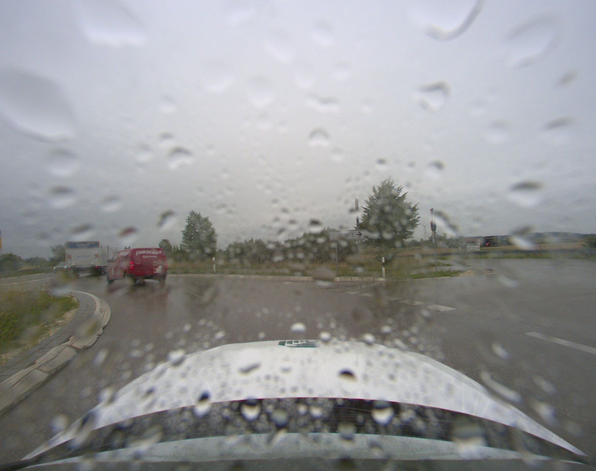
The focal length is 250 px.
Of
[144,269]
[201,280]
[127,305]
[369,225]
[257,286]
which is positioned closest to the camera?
[127,305]

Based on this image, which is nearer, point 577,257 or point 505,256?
point 577,257

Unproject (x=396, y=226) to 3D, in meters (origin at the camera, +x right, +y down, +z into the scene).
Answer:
(7.41, -0.65, 18.89)

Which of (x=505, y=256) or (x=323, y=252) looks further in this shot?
(x=505, y=256)

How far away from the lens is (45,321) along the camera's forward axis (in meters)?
5.26

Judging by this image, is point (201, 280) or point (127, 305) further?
point (201, 280)

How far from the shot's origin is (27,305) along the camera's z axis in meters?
5.68

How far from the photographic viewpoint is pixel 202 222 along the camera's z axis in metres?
28.5

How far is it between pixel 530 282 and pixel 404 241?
10.6 m

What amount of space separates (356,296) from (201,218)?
2468cm

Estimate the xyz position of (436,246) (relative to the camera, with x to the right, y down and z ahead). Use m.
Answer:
(7.60, 0.59, 13.79)

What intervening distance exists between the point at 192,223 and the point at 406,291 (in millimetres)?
24222

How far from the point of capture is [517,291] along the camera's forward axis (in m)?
7.58

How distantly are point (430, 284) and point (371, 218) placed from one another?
392 inches

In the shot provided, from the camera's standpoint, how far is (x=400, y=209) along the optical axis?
1840 centimetres

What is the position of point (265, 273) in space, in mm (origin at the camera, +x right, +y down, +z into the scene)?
(-1840, 2126, 13997)

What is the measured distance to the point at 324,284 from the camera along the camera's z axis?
10.6 meters

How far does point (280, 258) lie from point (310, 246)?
10.5 ft

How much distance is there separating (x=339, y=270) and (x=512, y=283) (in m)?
8.83

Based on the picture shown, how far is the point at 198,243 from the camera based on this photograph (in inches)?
1054

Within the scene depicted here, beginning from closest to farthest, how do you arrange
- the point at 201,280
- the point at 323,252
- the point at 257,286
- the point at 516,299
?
the point at 516,299, the point at 257,286, the point at 201,280, the point at 323,252

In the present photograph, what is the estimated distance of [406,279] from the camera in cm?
1118

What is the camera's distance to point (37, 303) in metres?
6.29
